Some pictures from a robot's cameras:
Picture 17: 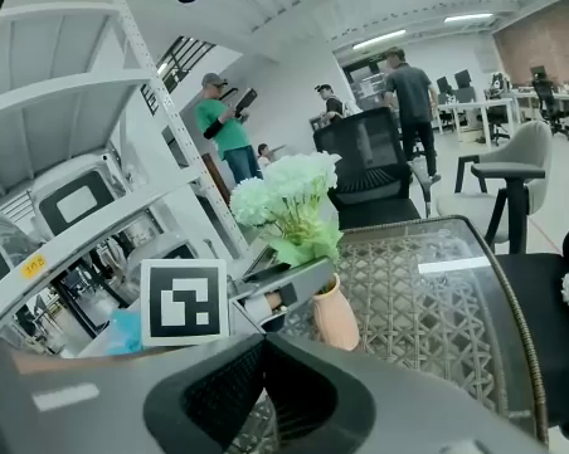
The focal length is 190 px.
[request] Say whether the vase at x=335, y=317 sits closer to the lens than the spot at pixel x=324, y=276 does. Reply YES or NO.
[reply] NO
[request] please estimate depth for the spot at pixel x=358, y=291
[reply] 36.7 centimetres
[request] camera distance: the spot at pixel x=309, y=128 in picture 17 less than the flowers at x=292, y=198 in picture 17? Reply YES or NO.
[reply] NO
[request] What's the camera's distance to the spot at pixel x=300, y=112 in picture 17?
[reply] 383.2 centimetres
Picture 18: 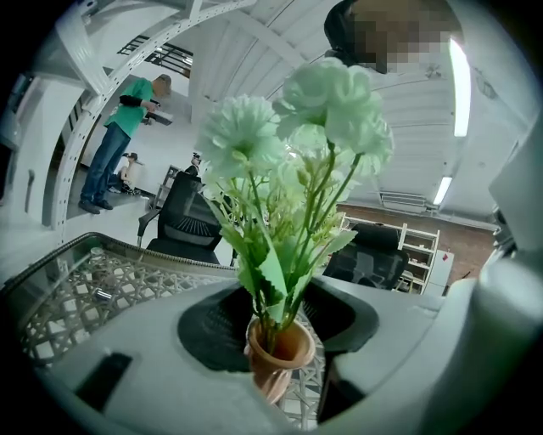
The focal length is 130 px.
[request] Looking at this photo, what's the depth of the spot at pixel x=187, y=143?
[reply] 306.5 centimetres
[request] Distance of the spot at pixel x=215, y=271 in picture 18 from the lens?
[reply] 35.1 centimetres
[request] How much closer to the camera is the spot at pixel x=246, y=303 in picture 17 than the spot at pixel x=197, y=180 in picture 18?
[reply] 75.2 centimetres
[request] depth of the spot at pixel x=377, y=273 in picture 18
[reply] 61.2 centimetres
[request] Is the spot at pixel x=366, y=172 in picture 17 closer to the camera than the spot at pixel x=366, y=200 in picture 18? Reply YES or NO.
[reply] YES
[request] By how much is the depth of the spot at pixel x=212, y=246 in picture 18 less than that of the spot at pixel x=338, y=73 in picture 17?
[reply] 227.3 centimetres
